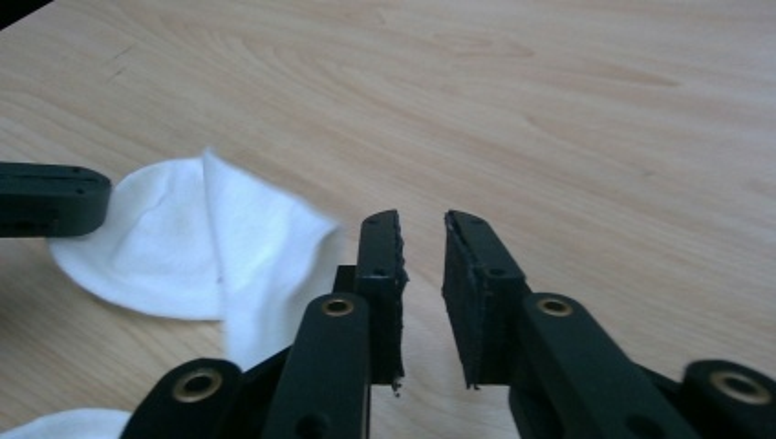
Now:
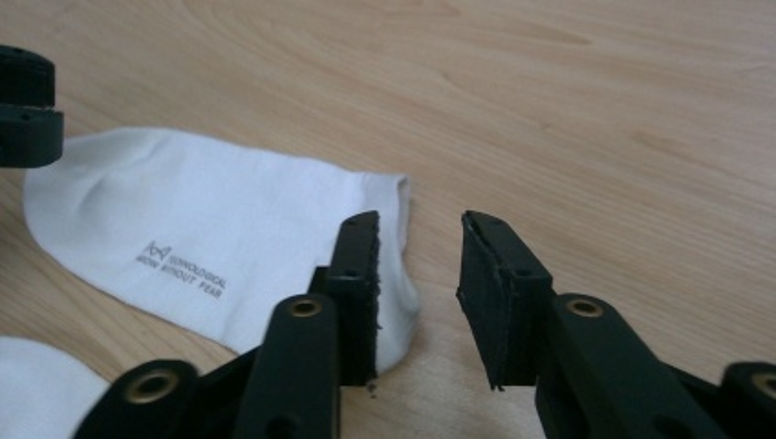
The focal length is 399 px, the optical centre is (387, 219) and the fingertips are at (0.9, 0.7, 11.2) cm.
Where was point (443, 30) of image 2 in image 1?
[519, 71]
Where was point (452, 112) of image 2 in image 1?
[545, 158]
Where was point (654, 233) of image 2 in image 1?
out of view
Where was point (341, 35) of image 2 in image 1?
[412, 77]
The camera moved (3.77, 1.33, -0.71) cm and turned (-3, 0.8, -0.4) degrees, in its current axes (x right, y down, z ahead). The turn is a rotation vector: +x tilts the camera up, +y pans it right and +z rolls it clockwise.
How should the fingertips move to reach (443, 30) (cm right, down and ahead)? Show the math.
Same point in image 1: (519, 71)
Lens distortion: small
Without the rotation = (519, 71) rotated by (3, -0.8, 0.4) degrees = (517, 48)
Shift in x = 517 - 443 = 74 px
Pixels from centre = 517 - 387 = 130 px
Depth = (focal length * move right - pixels from centre * move ahead) / shift = (399 * 3.77 - 130 * (-0.71)) / 74 = (1504.23 - (-92.3)) / 74 = 1596.53 / 74 = 21.6 cm
Right of the camera = (x - centre x) * depth / focal length = (443 - 387) * 21.6 / 399 = 3.0 cm
Down from the camera = (y - centre y) * depth / focal length = (30 - 219) * 21.6 / 399 = -10.2 cm
Offset = (right, down, depth) - fingertips = (3.0, -10.2, 21.6) - (0.9, 0.7, 11.2) = (2.1, -10.9, 10.4) cm
Between the fingers? no
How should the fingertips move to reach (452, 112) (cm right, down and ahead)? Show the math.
Same point in image 1: (545, 158)
Lens distortion: small
Without the rotation = (545, 158) rotated by (3, -0.8, 0.4) degrees = (541, 138)
Shift in x = 541 - 452 = 89 px
Pixels from centre = 541 - 387 = 154 px
Depth = (focal length * move right - pixels from centre * move ahead) / shift = (399 * 3.77 - 154 * (-0.71)) / 89 = (1504.23 - (-109.34)) / 89 = 1613.57 / 89 = 18.1 cm
Right of the camera = (x - centre x) * depth / focal length = (452 - 387) * 18.1 / 399 = 2.9 cm
Down from the camera = (y - centre y) * depth / focal length = (112 - 219) * 18.1 / 399 = -4.9 cm
Offset = (right, down, depth) - fingertips = (2.9, -4.9, 18.1) - (0.9, 0.7, 11.2) = (2.0, -5.6, 6.9) cm
Between the fingers? no
